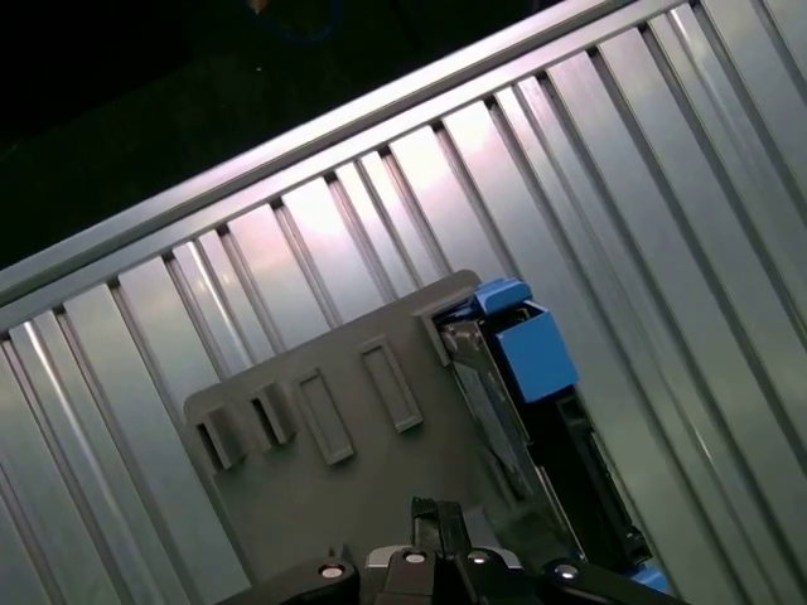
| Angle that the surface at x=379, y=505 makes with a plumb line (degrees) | 89 |
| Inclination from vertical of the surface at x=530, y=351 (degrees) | 84 |
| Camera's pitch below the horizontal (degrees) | 87 |
